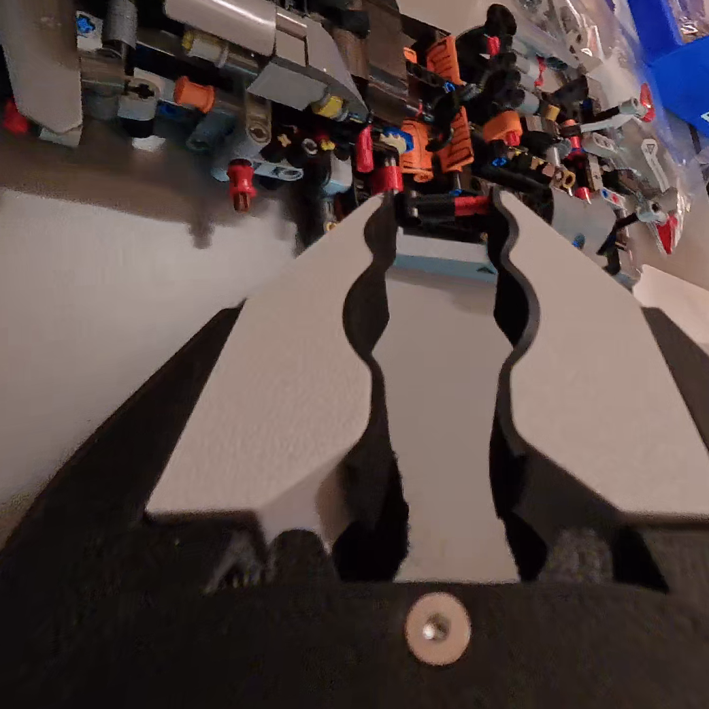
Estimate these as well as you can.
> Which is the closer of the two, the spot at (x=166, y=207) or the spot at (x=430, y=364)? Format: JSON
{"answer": "spot at (x=166, y=207)"}
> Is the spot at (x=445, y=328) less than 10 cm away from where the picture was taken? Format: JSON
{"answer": false}
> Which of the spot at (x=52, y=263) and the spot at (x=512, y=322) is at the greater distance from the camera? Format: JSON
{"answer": "spot at (x=52, y=263)"}
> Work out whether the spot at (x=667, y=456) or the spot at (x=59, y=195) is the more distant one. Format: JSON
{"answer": "spot at (x=59, y=195)"}
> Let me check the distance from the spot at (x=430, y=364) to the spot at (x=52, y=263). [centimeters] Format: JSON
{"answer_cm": 12.0}
